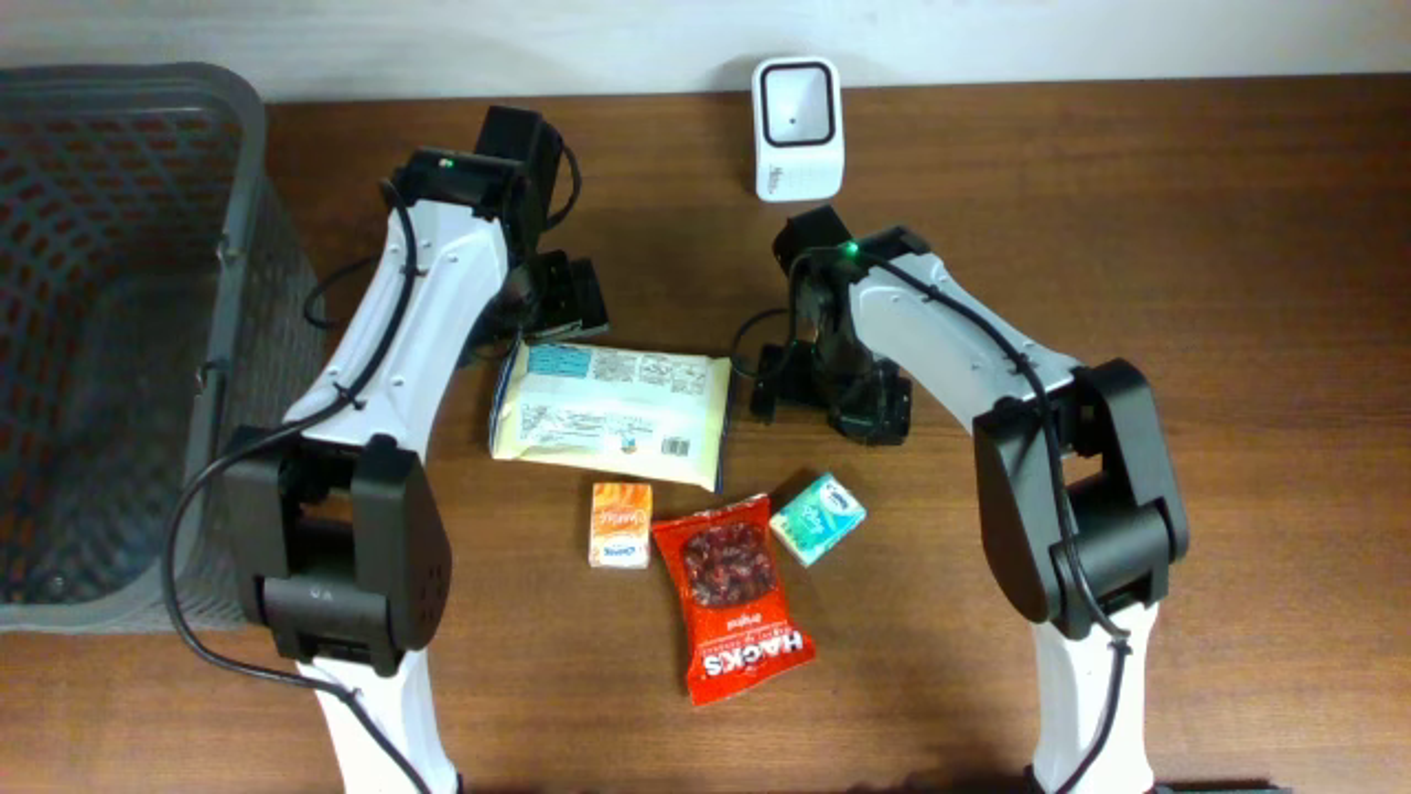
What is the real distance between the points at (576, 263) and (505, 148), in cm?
15.6
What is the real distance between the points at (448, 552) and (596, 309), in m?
0.307
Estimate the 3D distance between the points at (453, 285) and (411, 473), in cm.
13.1
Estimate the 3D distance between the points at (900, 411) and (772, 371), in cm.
11.6
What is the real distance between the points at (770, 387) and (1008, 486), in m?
0.377
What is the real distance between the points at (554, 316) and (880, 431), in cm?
29.0
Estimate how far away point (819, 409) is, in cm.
84.9
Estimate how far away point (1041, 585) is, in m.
0.528
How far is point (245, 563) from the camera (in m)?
0.506
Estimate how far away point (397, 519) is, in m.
0.483
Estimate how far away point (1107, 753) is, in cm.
62.6
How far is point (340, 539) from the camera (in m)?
0.525
